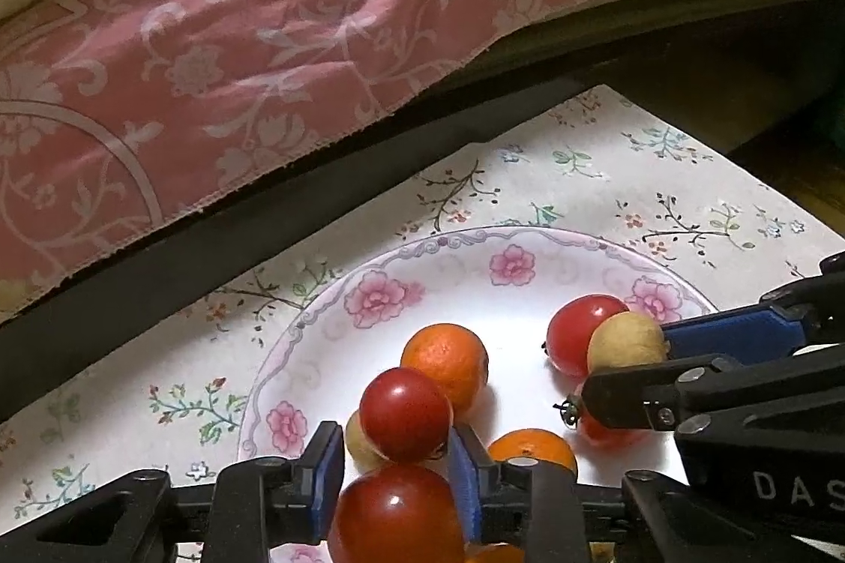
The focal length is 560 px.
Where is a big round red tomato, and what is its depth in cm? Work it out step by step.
Pixel: (403, 408)
Endpoints: (376, 377), (434, 453)
Span in the image = √((434 − 376)² + (453 − 377)²) = 96 px
Physical span ≈ 2.7 cm
Distance = focal length × physical span / span in the image = 560 × 2.7 / 96 = 15.8 cm
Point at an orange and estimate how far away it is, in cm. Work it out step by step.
Pixel: (448, 354)
Endpoints: (418, 331), (481, 390)
Span in the image = √((481 − 418)² + (390 − 331)²) = 86 px
Physical span ≈ 2.9 cm
Distance = focal length × physical span / span in the image = 560 × 2.9 / 86 = 18.9 cm
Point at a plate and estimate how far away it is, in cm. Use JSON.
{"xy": [498, 282], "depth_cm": 22.5}
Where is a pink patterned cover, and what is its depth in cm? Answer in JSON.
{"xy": [182, 73], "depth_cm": 20.3}
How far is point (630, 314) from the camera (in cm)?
16.3
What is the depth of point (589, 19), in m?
0.30
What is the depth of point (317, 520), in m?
0.10
